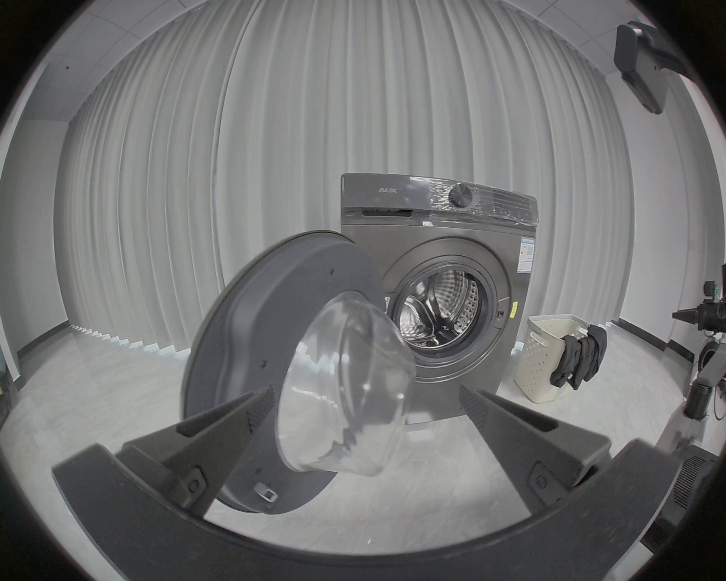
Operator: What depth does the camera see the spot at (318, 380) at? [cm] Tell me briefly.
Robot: The spot at (318, 380) is at a depth of 21.4 cm.
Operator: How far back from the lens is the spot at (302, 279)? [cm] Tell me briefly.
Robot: The distance from the camera to the spot at (302, 279) is 19.1 cm.
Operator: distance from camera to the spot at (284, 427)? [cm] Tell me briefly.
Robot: From the viewpoint of this photo, the spot at (284, 427) is 17.5 cm away.
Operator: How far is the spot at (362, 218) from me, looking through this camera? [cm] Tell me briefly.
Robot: Along the camera's viewing axis, the spot at (362, 218) is 45.6 cm out.
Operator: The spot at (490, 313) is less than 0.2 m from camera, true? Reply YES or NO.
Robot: NO
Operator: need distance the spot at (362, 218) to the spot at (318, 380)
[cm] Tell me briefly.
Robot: Taking depth into account, the spot at (362, 218) and the spot at (318, 380) are 37.1 cm apart.
